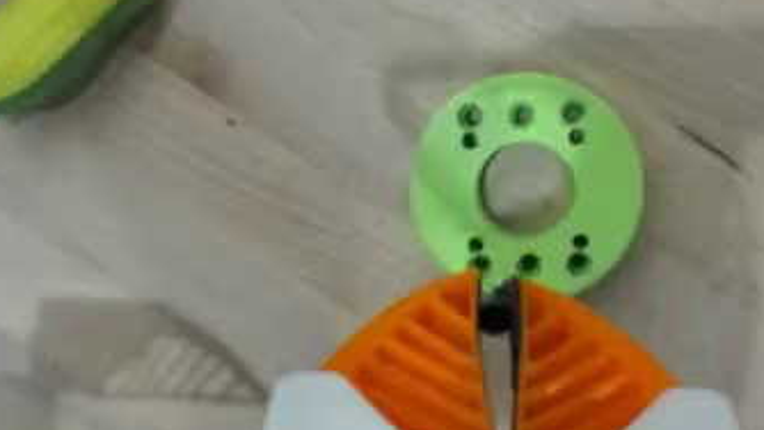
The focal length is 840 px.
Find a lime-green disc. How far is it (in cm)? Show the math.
Position in the image: (524, 108)
Opposite edges: (411, 168), (641, 193)
Span in pixels = √((641 − 411)² + (193 − 168)²) = 231 px
Actual span ≈ 8.8 cm
Depth = focal length × actual span / span in pixels = 840 × 8.8 / 231 = 32.0 cm
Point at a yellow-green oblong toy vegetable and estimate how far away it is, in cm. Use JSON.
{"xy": [42, 49], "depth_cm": 31.1}
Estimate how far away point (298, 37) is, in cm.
33.4
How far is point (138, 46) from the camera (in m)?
0.339
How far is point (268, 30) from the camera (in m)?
0.334
